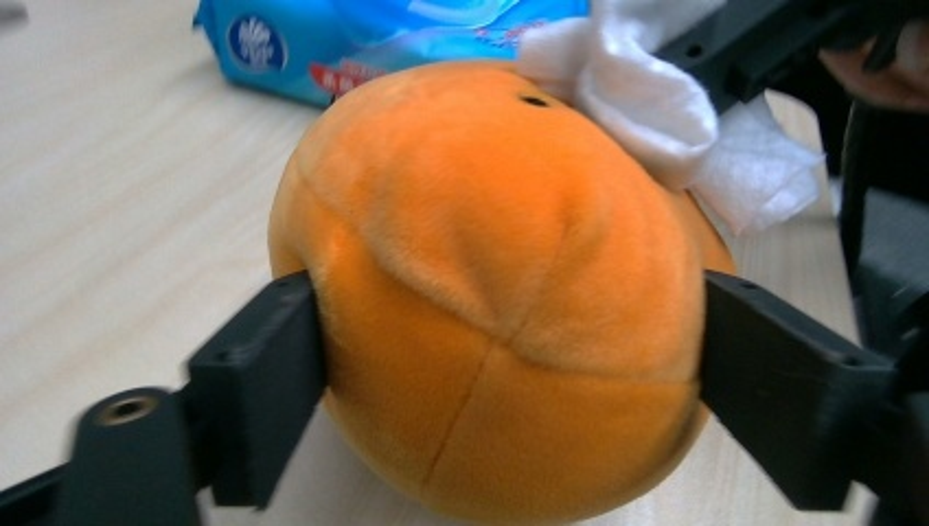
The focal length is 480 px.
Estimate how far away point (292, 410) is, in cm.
7.3
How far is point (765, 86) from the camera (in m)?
0.095
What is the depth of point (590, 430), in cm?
7.4
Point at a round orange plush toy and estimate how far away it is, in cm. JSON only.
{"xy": [500, 253], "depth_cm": 7.0}
